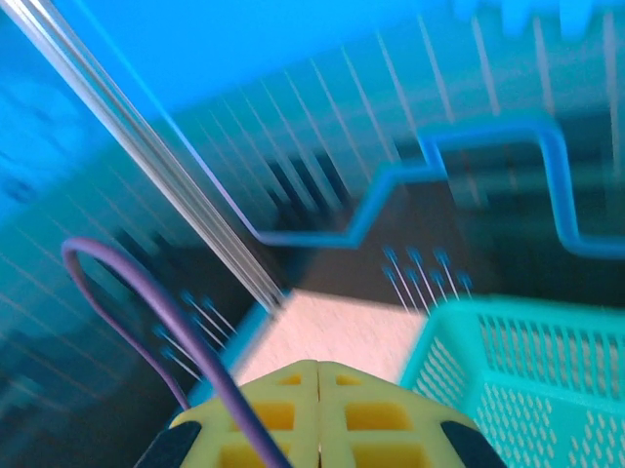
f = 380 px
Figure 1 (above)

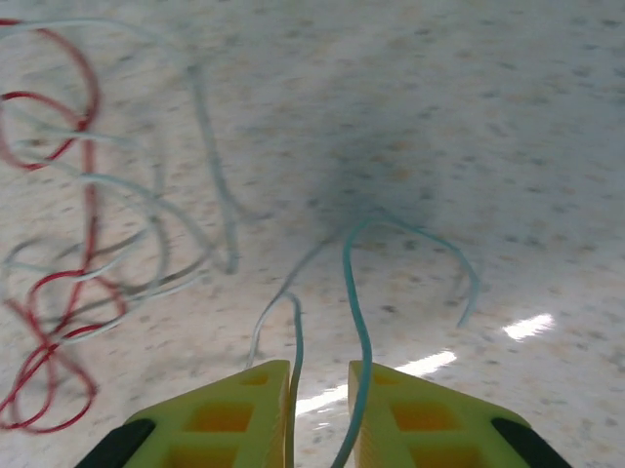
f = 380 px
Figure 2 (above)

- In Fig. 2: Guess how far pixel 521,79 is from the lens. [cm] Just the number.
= 11
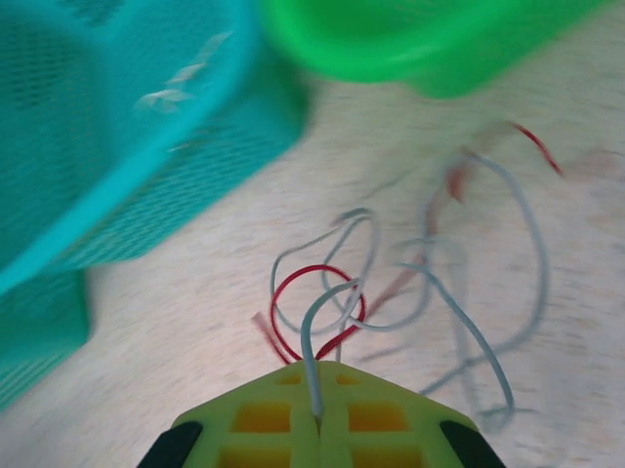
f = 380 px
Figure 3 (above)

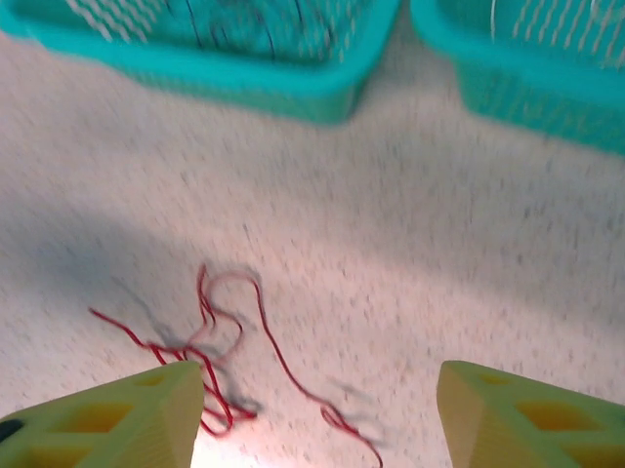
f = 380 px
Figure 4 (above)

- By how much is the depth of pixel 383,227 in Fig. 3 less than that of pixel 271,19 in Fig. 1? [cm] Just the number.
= 14
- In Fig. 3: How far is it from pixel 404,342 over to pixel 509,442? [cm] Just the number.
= 6
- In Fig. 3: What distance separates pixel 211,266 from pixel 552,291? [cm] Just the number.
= 22
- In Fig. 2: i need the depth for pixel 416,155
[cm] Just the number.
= 12
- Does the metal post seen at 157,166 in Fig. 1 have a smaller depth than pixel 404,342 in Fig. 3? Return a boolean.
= False
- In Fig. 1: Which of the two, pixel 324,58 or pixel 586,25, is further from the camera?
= pixel 324,58
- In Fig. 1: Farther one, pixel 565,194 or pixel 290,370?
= pixel 565,194
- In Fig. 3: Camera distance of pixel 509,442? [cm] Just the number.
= 17
